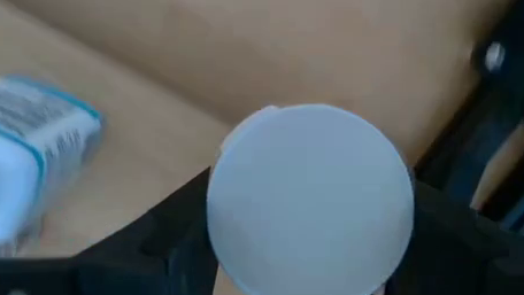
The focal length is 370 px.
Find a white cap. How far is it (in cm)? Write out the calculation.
Pixel: (309, 210)
Edges: (208, 210), (413, 210)
Apparent span = 413 − 208 = 205 px
Actual span ≈ 4.4 cm
Distance = focal length × actual span ÷ apparent span = 370 × 4.4 ÷ 205 = 7.9 cm
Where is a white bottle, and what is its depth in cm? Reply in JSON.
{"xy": [0, 138], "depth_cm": 12.0}
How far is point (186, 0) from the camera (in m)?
0.203
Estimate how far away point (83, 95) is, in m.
0.170
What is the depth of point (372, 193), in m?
0.078
